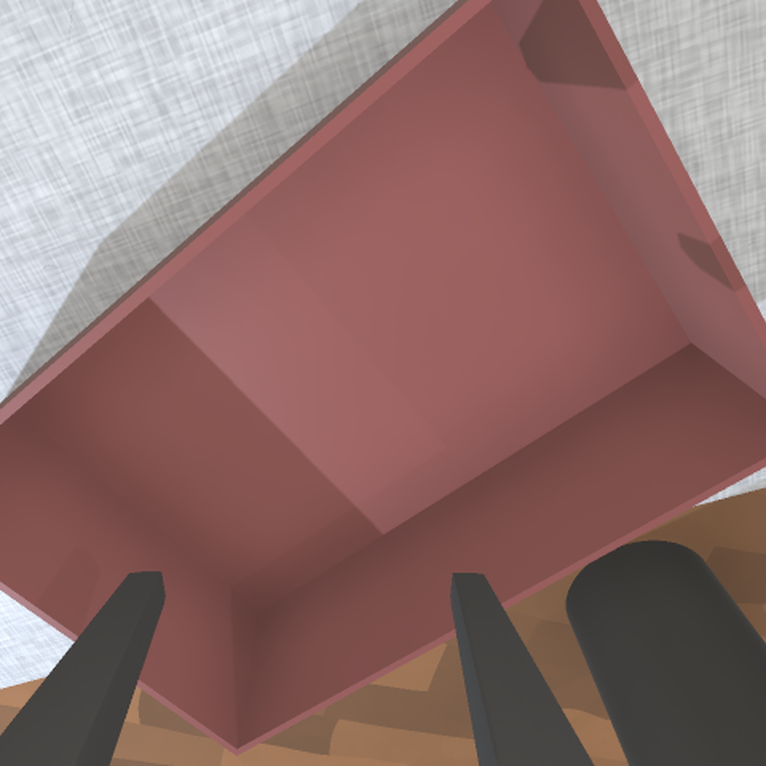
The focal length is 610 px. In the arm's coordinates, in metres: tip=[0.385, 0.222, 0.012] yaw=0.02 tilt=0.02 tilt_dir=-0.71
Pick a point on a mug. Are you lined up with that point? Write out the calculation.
Mug: at (688, 667)
Where the gripper would land: (323, 374)
Error right in the picture ≈ 0.135 m
Error up in the picture ≈ -0.091 m
Picture right, in the arm's axes = (cos(yaw), sin(yaw)) = (cos(0.02), sin(0.02)) = (1.000, 0.020)
Picture up, in the arm's axes = (-sin(yaw), cos(yaw)) = (-0.020, 1.000)
Move = error right * picture right + error up * picture up = 0.135 * (1.000, 0.020) + (-0.091) * (-0.020, 1.000) = (0.137, -0.088) m
New position = tip + move = (0.385, 0.222) + (0.137, -0.088) = (0.522, 0.134) m
Length of the move = sqrt(0.137^2 + (-0.088)^2) = 0.163 m
Lined up (within 0.02 m)? 0.163 >= 0.02, so no
